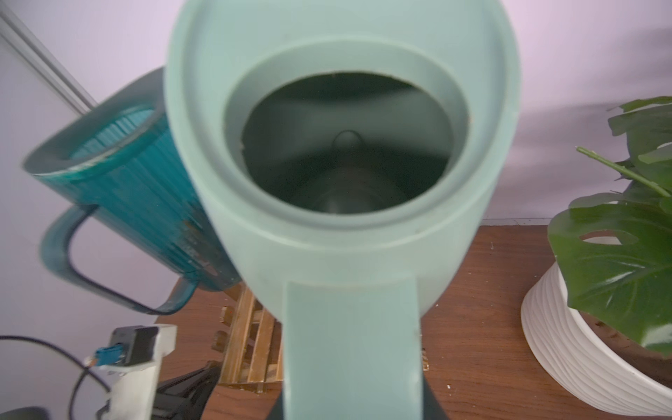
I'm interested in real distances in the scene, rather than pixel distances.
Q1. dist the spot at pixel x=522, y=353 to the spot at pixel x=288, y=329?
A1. ~53.7cm

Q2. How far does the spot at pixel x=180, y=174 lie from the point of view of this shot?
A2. The spot at pixel x=180, y=174 sits about 18.0cm away.

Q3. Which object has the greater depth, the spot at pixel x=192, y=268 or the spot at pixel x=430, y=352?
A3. The spot at pixel x=430, y=352 is more distant.

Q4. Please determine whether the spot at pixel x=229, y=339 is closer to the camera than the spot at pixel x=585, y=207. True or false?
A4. False.

